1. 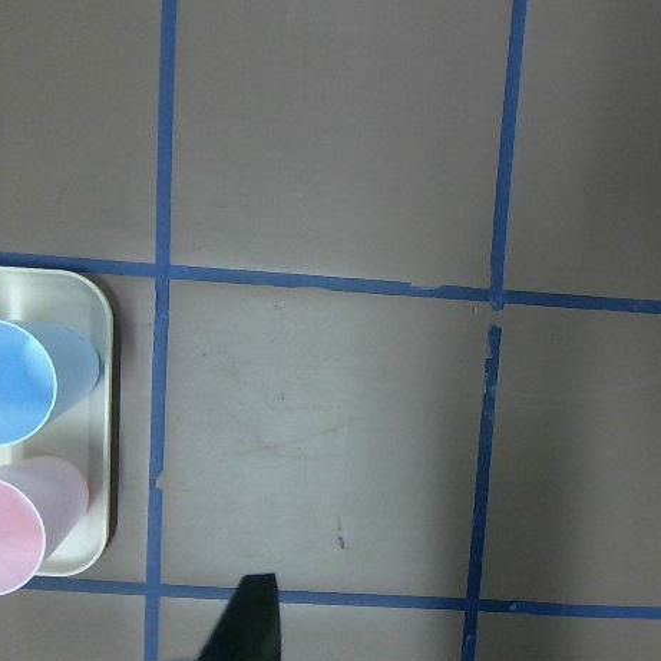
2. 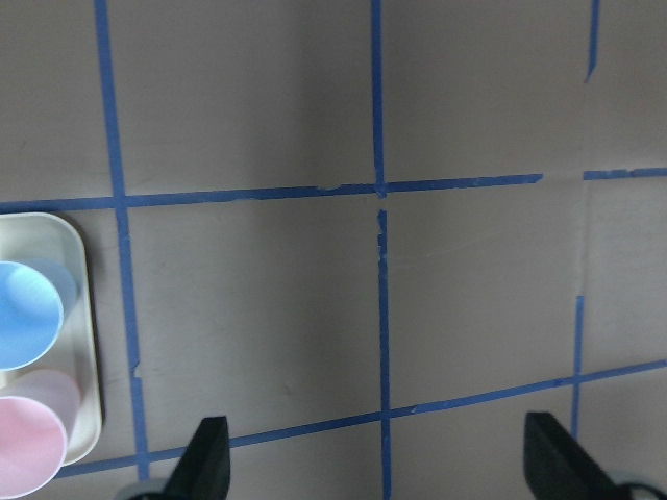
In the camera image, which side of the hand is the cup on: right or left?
Left
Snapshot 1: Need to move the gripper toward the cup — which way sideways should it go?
Left
